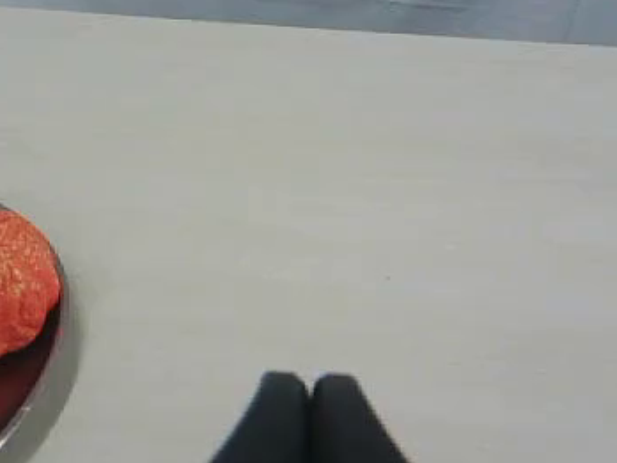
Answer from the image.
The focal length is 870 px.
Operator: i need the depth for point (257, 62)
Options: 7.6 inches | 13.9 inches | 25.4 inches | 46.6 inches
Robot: 25.4 inches
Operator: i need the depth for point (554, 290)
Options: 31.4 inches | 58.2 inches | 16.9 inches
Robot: 16.9 inches
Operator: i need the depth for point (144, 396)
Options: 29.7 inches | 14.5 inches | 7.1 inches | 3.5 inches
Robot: 14.5 inches
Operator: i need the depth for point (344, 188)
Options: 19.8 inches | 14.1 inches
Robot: 19.8 inches
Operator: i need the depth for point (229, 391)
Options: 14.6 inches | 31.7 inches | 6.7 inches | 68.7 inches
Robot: 14.6 inches
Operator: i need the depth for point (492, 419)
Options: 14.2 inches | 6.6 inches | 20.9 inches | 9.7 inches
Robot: 14.2 inches
